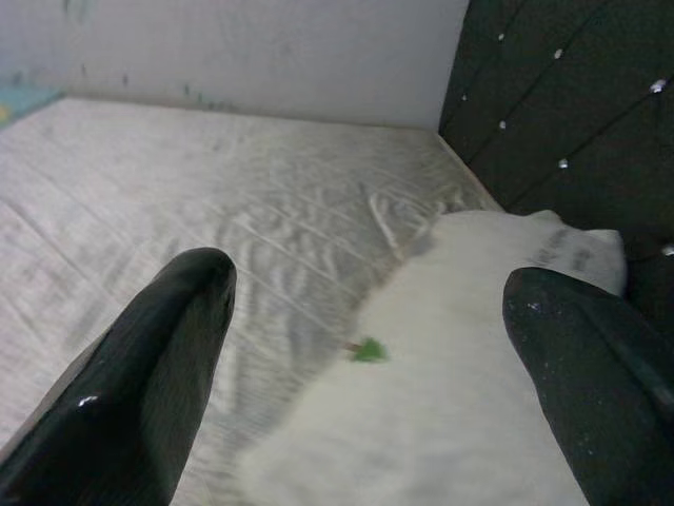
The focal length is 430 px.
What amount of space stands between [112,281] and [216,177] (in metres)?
0.395

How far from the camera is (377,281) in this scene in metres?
0.735

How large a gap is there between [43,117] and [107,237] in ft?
2.136

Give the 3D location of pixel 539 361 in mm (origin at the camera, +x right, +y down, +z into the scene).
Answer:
(41, 23, 89)

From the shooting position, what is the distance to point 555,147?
2.786ft

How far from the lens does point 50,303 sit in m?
0.596

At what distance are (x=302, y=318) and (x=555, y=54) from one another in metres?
0.733

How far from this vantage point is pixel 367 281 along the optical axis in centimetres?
73.1

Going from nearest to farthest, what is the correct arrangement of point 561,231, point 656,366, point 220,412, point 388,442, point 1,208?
point 656,366
point 388,442
point 220,412
point 561,231
point 1,208

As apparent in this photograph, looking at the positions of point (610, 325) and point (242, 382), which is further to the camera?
point (242, 382)

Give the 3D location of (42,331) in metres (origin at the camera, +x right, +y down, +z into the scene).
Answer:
(-0.389, 0.103, 0.555)

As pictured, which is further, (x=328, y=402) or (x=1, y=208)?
(x=1, y=208)

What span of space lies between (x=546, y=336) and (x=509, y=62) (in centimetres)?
111.5

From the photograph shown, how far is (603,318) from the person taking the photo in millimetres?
73

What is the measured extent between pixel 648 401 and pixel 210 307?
0.246 ft

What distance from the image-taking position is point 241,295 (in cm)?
66.0

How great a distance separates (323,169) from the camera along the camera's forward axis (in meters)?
1.089

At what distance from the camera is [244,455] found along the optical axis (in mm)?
443

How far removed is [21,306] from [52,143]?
23.30 inches

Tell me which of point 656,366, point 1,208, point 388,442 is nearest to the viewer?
point 656,366

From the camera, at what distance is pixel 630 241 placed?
668 mm

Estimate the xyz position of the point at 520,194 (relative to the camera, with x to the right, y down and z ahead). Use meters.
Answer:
(0.400, -0.128, 0.957)

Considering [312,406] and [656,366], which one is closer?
[656,366]
